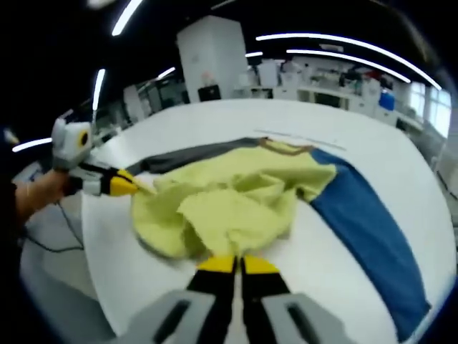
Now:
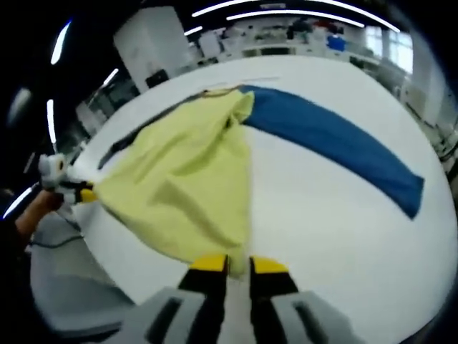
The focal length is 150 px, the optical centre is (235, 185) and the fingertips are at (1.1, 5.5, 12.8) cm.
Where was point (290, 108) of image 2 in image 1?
[357, 198]
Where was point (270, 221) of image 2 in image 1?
out of view
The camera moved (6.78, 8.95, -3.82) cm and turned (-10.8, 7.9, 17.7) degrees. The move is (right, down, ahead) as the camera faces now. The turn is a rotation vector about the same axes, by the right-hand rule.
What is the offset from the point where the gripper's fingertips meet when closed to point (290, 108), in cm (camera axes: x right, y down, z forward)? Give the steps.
Same point in image 1: (357, 198)
Lens distortion: too large to triangulate
Depth ≈ 22.9 cm
Right of the camera ≈ 9.8 cm
Down from the camera ≈ -13.7 cm
From the fingertips = (right, down, depth) − fingertips = (9.8, -13.7, 22.9) − (1.1, 5.5, 12.8) = (8.7, -19.2, 10.1) cm
Between the fingers? no
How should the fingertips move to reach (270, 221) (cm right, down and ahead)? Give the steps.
Same point in image 1: out of view, so can't triangulate
Depth ≈ 13.4 cm
Right of the camera ≈ 3.3 cm
Down from the camera ≈ 3.3 cm
From the fingertips = (right, down, depth) − fingertips = (3.3, 3.3, 13.4) − (1.1, 5.5, 12.8) = (2.2, -2.2, 0.6) cm
Between the fingers? no
